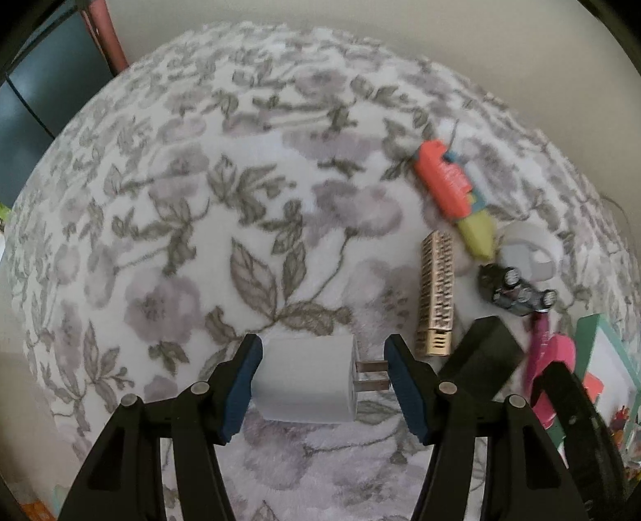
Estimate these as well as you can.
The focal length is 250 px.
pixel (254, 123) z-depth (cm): 21.2
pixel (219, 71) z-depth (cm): 25.6
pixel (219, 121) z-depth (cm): 21.5
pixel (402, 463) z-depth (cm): 12.2
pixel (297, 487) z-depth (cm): 11.6
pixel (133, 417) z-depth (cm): 5.1
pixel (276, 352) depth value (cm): 10.5
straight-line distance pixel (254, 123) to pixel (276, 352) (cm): 20.8
